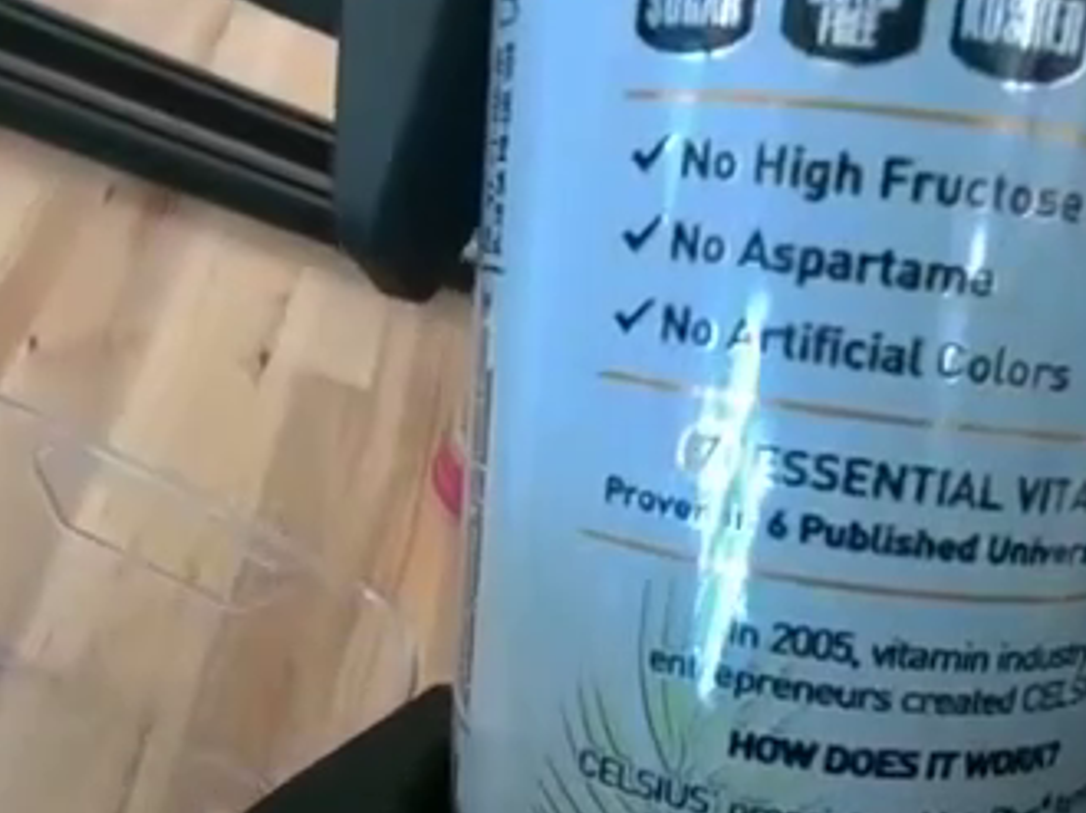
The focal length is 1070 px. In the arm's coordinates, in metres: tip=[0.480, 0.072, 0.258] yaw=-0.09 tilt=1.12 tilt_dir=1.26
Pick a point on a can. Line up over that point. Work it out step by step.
Can: at (863, 199)
Spot straight below the gripper: (760, 737)
Gap right in the picture: about -0.026 m, after correcting for the viewing angle (in raw pixels, the point is right of the landing spot)
Gap up in the picture: about -0.005 m, after correcting for the viewing angle (in raw pixels, the point is above the landing spot)
Picture right, in the arm's axes = (cos(yaw), sin(yaw)) = (cos(-0.09), sin(-0.09)) = (0.996, -0.090)
Picture up, in the arm's axes = (-sin(yaw), cos(yaw)) = (0.090, 0.996)
Move = gap right * picture right + gap up * picture up = -0.026 * (0.996, -0.090) + (-0.005) * (0.090, 0.996) = (-0.026, -0.003) m
New position = tip + move = (0.480, 0.072) + (-0.026, -0.003) = (0.454, 0.069) m
Length of the move = sqrt((-0.026)^2 + (-0.003)^2) = 0.026 m
Lined up to begin with (within 0.02 m)? 0.026 >= 0.02, so no
